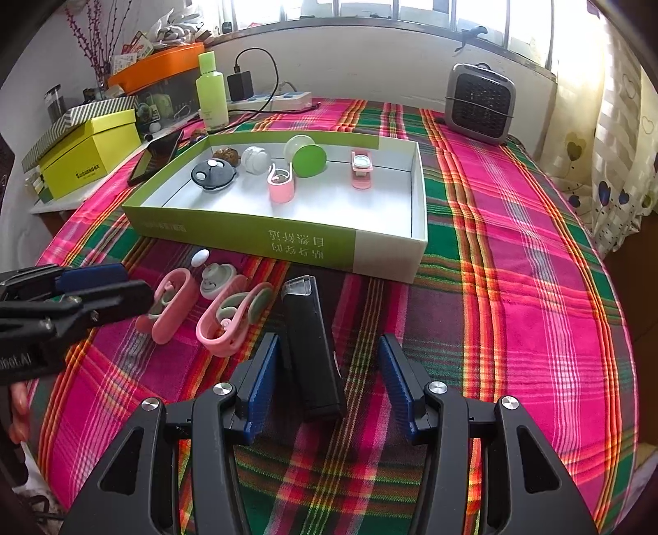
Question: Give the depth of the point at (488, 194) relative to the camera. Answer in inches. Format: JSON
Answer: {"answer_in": 8.6}

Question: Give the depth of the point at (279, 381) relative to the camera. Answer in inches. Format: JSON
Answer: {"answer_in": 4.6}

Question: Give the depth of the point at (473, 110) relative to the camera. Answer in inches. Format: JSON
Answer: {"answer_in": 11.5}

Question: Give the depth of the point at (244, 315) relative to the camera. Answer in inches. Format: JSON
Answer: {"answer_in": 4.9}

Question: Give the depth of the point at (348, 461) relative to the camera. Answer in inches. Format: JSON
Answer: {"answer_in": 3.6}

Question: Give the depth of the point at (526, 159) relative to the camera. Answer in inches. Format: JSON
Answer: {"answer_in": 12.2}

